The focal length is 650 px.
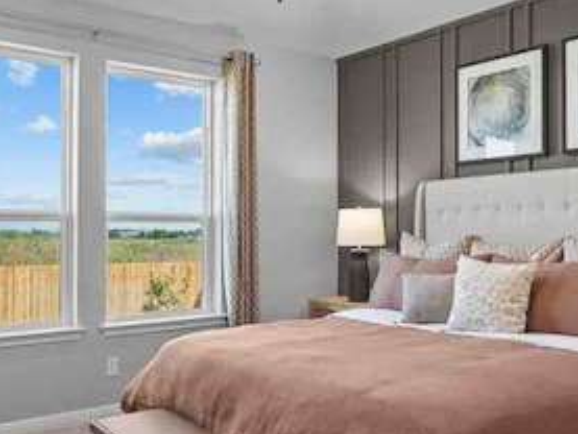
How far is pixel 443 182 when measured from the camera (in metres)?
4.43

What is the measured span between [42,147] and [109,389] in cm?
163

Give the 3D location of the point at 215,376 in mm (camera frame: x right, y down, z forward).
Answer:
(-290, 642, 2590)

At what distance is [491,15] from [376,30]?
0.96 metres

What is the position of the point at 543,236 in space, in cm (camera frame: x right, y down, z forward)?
(149, 12, 375)

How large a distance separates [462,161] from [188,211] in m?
1.99

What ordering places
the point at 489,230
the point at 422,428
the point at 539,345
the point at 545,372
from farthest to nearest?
the point at 489,230, the point at 539,345, the point at 545,372, the point at 422,428

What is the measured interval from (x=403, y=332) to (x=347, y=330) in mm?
285

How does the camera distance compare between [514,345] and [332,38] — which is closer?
[514,345]

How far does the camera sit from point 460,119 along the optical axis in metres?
4.46

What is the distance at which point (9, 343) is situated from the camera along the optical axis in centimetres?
392

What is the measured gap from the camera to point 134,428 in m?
2.54

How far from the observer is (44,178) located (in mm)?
4204

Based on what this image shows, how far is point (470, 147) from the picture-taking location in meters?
4.39

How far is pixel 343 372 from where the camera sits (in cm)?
227

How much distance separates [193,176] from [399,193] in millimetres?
1554

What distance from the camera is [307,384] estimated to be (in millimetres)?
2218

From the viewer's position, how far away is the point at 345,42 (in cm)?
524

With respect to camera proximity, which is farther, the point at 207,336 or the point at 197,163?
the point at 197,163

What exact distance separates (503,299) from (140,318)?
2574mm

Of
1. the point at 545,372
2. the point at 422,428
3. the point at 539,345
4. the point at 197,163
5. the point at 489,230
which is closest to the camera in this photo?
the point at 422,428

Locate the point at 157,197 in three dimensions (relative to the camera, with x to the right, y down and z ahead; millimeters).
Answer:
(-931, -134, 4672)

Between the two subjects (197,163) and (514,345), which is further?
(197,163)
